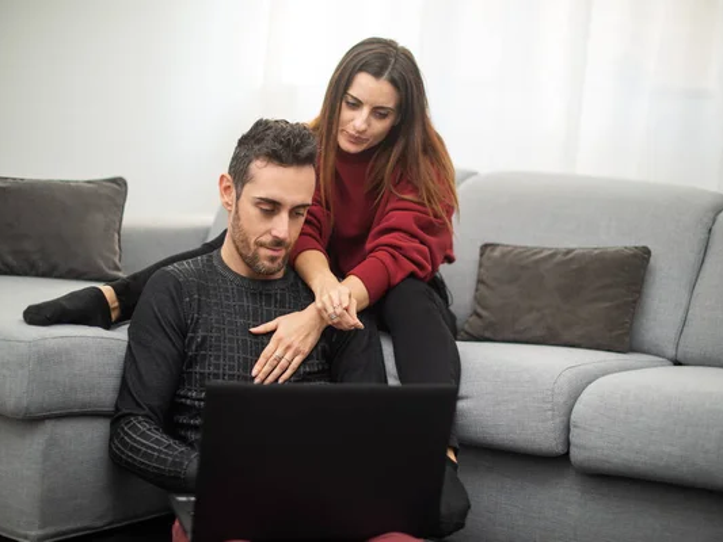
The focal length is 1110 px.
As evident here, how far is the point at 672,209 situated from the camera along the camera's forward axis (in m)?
2.81

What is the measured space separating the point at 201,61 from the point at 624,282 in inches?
88.4

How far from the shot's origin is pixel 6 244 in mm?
2989

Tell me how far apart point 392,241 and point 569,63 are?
156 cm

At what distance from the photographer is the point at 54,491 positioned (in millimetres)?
2045

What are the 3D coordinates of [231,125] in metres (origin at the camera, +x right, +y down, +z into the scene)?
(-0.51, -0.57, 4.33)

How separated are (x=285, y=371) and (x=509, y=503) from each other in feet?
2.10

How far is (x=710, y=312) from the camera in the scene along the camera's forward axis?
2.63 m

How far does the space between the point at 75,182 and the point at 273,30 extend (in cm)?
130

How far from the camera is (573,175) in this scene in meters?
3.05

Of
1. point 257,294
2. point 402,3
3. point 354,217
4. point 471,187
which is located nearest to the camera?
point 257,294

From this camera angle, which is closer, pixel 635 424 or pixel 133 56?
pixel 635 424

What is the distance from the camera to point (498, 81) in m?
3.72

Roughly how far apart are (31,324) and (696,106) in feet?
7.15

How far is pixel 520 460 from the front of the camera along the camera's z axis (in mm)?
2288

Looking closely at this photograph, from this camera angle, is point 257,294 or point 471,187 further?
point 471,187

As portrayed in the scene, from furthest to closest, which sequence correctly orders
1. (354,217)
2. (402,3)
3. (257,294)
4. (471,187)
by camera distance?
(402,3) > (471,187) > (354,217) > (257,294)

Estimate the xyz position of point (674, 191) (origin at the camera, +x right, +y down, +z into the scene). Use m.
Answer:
(0.82, -0.21, 2.88)

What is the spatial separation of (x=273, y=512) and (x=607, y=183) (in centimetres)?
183

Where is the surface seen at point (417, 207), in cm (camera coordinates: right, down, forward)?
(12, -13, 235)

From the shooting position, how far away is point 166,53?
14.1 ft

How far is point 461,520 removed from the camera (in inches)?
68.1
